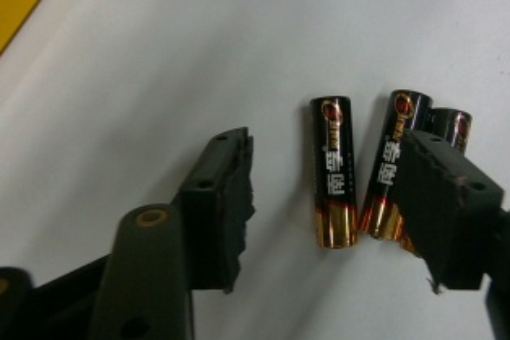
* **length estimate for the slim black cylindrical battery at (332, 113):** 5cm
